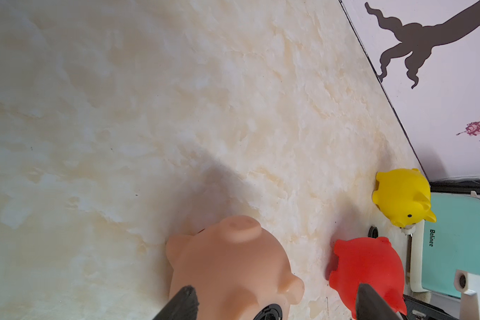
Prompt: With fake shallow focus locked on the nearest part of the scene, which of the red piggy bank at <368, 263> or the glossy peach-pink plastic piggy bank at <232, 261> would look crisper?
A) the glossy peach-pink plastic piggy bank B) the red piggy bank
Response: A

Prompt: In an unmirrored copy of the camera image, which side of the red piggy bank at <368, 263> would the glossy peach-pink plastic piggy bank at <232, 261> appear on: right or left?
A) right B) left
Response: B

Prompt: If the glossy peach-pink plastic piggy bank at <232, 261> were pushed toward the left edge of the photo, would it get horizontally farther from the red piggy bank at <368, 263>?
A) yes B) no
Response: A

